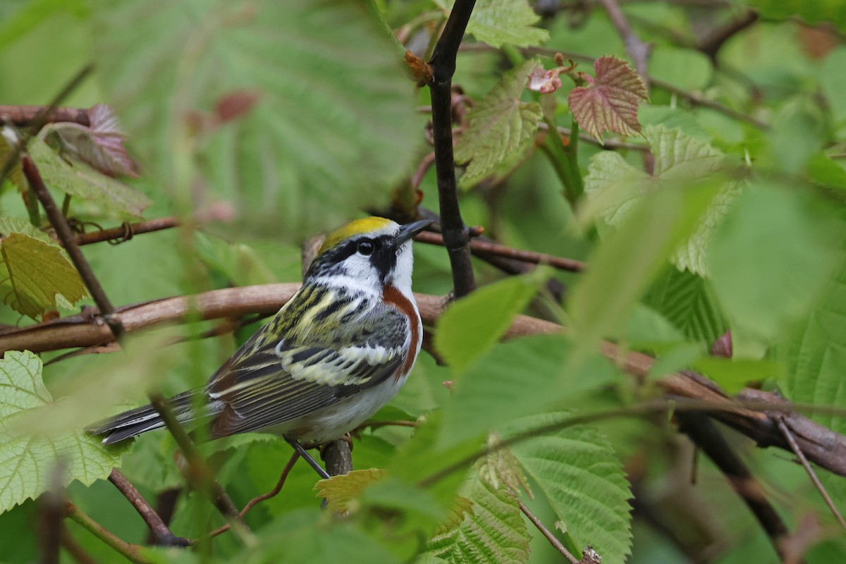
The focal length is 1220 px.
distance camera the green leaf at x=634, y=259
I need it in centimetres. -> Around 30.2 cm
distance camera the dark stem at x=71, y=245
I need it in centimetres. -> Around 34.9 cm
distance camera the point at x=738, y=248
I need it in centimetres. -> Around 31.5 cm
distance camera the point at x=323, y=6
I need it in centimetres. -> Around 32.4 cm
distance camera the point at x=343, y=48
I need it in centimetres. -> Around 32.4 cm
distance camera the point at x=612, y=77
I need it in centimetres. -> Around 51.8 cm
